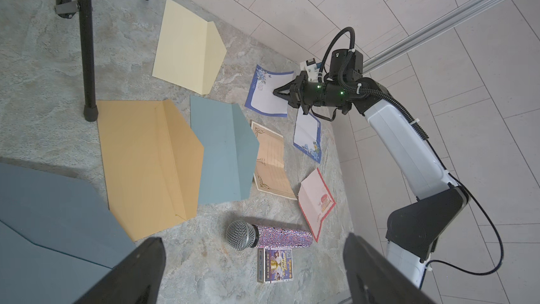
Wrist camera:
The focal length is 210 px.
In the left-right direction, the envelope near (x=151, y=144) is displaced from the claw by 18 centimetres to the left.
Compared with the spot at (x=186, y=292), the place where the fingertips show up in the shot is higher.
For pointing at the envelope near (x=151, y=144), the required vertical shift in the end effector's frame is down.
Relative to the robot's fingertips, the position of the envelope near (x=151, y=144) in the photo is higher.
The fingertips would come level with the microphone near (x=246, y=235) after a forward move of 20 centimetres.
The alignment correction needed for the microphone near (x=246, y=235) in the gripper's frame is 2 centimetres to the left and 26 centimetres down.
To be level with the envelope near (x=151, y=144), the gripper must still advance 26 centimetres.
